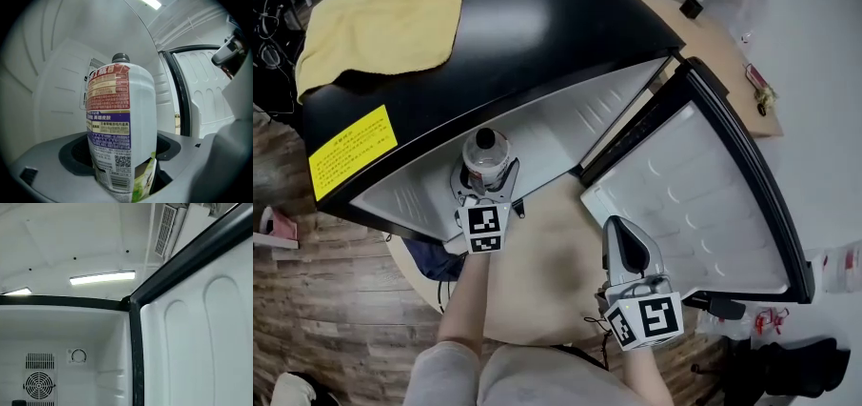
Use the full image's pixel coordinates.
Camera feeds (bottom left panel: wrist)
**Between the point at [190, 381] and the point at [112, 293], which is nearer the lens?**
Closer: the point at [190, 381]

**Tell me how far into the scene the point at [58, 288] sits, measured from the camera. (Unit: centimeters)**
Roughly 395 cm.

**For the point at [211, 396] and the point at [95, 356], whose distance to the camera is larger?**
It would be the point at [95, 356].

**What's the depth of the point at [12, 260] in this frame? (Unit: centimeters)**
Depth: 275 cm.

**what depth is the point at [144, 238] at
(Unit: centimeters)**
Looks like 313 cm.

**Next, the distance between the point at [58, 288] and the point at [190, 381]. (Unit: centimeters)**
Somewhere around 431 cm.

